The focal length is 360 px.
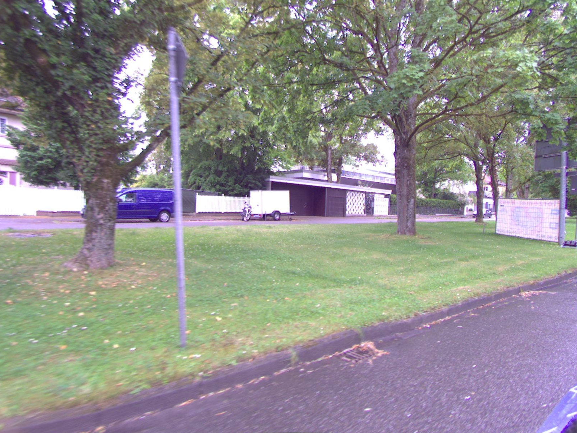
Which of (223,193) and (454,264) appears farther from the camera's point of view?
(223,193)

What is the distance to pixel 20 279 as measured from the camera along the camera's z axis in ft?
18.2

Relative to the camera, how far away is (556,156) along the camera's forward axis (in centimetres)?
1517

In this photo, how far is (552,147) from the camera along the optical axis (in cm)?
1530

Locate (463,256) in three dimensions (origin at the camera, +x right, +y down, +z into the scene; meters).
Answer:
(5.08, 1.12, 10.30)

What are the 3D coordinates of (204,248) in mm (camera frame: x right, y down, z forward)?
(-2253, 830, 9675)

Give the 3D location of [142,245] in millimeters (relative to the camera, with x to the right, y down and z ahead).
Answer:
(-3929, 739, 9725)

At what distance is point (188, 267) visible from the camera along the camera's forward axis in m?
7.31

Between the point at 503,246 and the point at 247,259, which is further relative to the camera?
the point at 503,246

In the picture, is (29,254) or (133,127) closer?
(133,127)

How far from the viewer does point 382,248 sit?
426 inches

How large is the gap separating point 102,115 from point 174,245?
446 cm

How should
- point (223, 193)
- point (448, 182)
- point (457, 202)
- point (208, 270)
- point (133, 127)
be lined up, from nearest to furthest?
point (133, 127)
point (208, 270)
point (223, 193)
point (457, 202)
point (448, 182)

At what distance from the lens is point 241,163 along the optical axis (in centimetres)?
3153

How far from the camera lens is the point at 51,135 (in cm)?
645

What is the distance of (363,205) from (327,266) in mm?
32817

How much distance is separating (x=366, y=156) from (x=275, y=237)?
2738 cm

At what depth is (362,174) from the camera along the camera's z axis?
49.7 m

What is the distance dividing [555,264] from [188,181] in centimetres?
2698

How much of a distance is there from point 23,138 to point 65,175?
4.09 metres

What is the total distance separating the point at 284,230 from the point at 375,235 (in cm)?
362

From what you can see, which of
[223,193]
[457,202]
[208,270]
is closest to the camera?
[208,270]

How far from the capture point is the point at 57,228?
1114 centimetres
